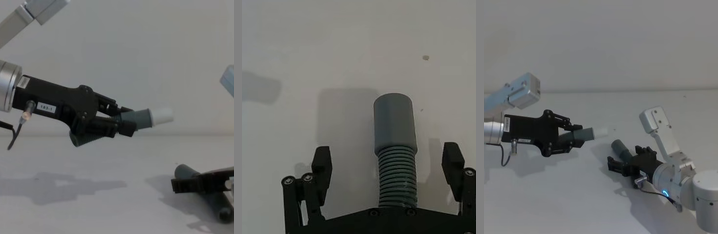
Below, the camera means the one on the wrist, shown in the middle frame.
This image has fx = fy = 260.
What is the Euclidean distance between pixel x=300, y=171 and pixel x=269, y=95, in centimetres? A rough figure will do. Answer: 7 centimetres
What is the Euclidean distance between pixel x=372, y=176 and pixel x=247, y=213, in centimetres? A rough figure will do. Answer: 9 centimetres
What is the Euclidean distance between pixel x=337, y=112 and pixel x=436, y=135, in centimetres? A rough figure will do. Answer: 8 centimetres
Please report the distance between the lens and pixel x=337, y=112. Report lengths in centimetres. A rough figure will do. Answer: 21 centimetres
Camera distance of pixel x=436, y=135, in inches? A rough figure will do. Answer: 8 inches
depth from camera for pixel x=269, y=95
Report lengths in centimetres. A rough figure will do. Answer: 21 centimetres
